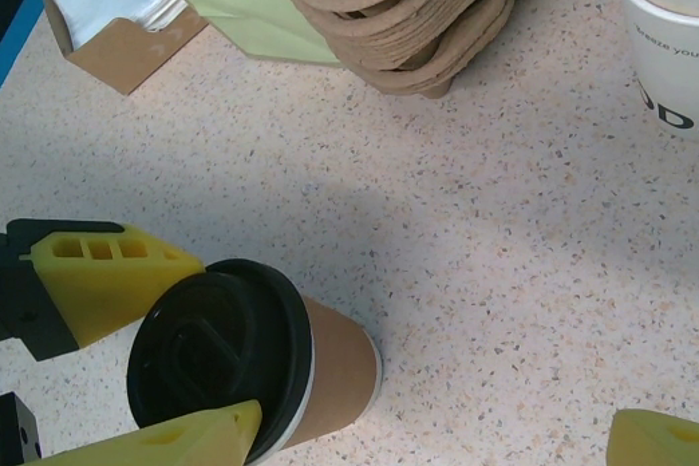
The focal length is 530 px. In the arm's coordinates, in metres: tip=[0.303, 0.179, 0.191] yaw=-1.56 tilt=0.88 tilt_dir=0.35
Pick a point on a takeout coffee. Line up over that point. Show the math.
Takeout coffee: at (252, 367)
Going straight down, the gripper lands at: (562, 434)
Error right in the image ≈ -0.095 m
Error up in the image ≈ 0.024 m
Image right, in the arm's axes = (cos(yaw), sin(yaw)) = (cos(-1.56), sin(-1.56)) = (0.011, -1.000)
Image up, in the arm's axes = (-sin(yaw), cos(yaw)) = (1.000, 0.011)
Move = error right × image right + error up × image up = -0.095 × (0.011, -1.000) + 0.024 × (1.000, 0.011) = (0.023, 0.095) m
New position = tip + move = (0.303, 0.179) + (0.023, 0.095) = (0.326, 0.274) m
Length of the move = √(0.023² + 0.095²) = 0.098 m
Lined up already (within 0.02 m)? 0.098 ≥ 0.02, so no
